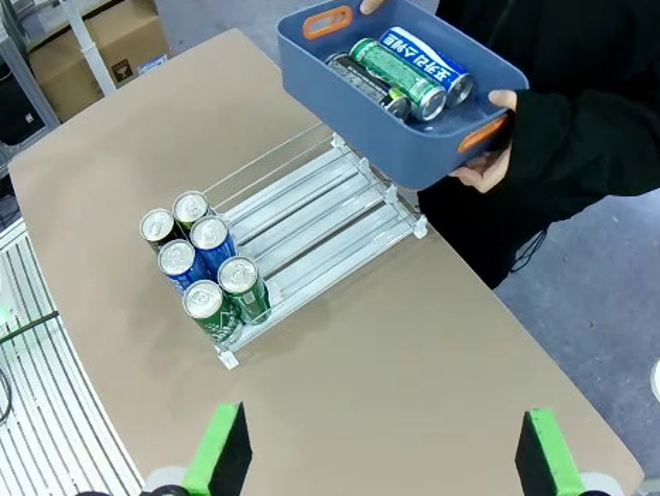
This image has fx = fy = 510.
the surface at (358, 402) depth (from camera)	694 millimetres
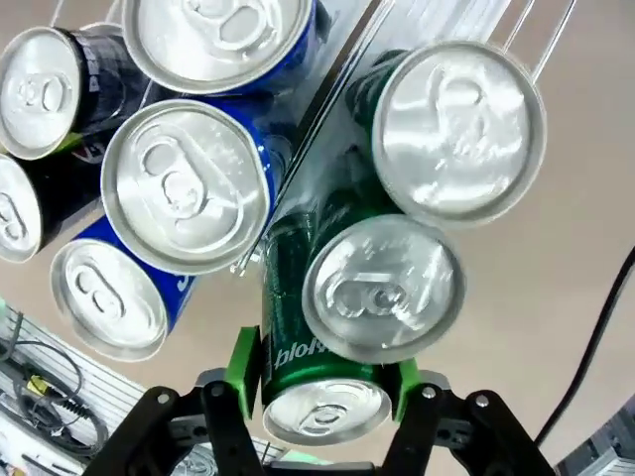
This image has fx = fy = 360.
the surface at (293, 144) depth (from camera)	221 millimetres
